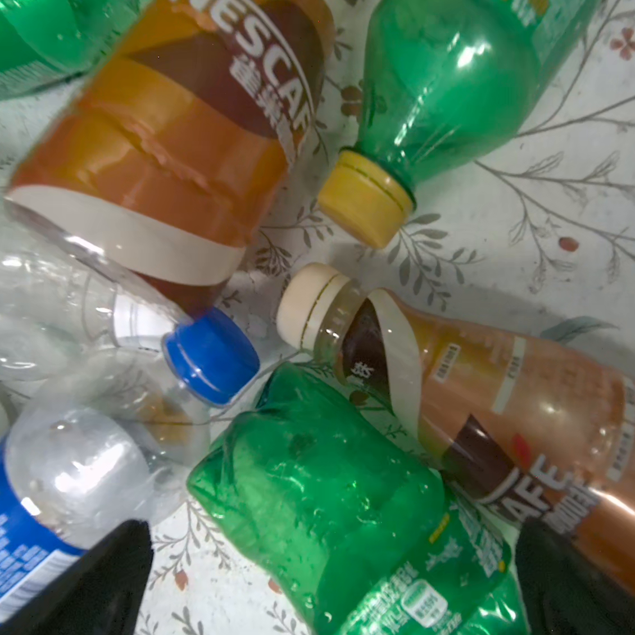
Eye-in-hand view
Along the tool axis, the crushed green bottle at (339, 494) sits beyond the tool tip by 2.5 centimetres.
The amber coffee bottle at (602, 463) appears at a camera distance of 9.9 centimetres.
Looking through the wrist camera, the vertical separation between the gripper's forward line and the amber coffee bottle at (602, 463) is 1.3 centimetres up.
